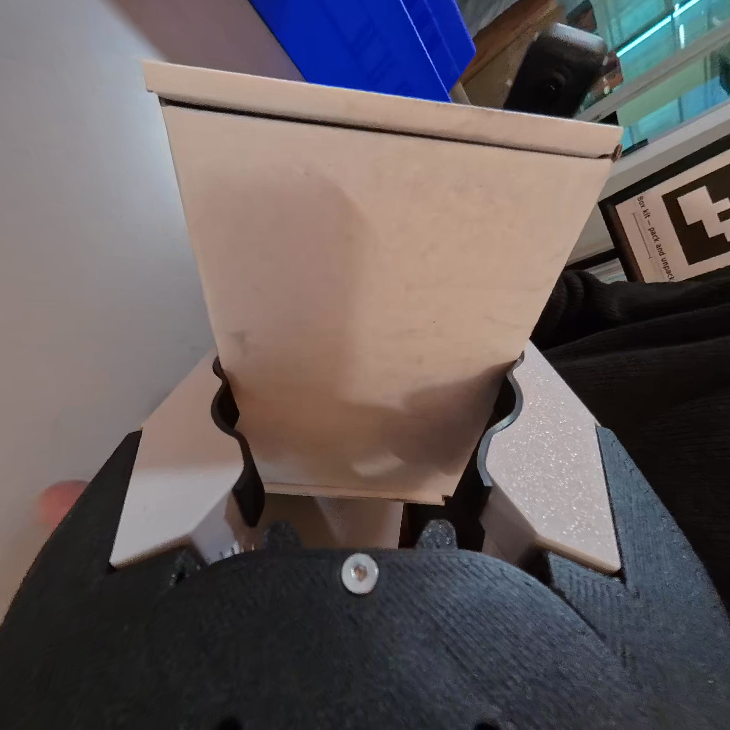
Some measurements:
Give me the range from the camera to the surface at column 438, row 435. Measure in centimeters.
12.5 centimeters.
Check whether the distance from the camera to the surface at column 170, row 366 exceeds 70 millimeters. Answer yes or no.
Yes.
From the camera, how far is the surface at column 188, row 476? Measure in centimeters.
7.0 centimeters.
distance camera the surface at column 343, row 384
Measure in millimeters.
108 millimeters.
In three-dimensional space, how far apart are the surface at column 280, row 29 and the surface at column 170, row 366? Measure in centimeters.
31.1 centimeters.
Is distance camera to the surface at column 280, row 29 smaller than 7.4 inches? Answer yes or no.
No.
